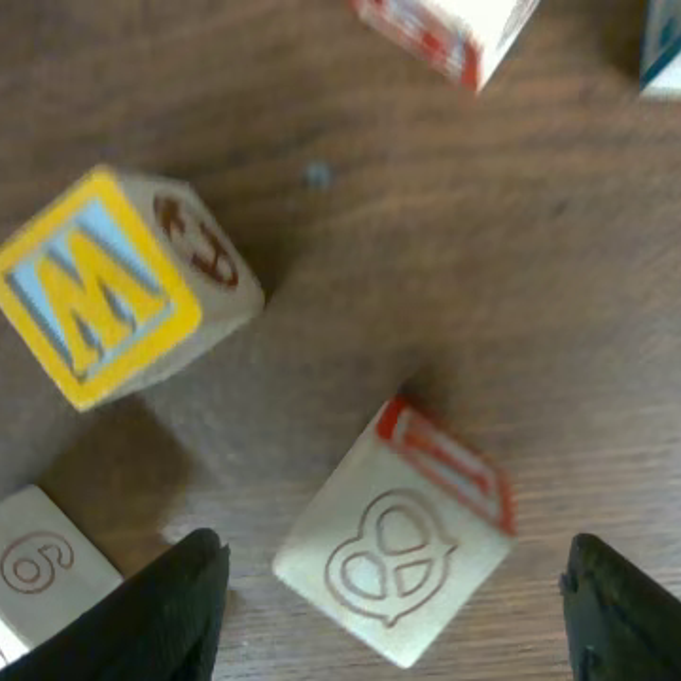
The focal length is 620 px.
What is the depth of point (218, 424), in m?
0.135
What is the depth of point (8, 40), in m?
0.130
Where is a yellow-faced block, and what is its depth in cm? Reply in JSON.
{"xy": [122, 282], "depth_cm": 10.1}
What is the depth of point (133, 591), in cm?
7.2
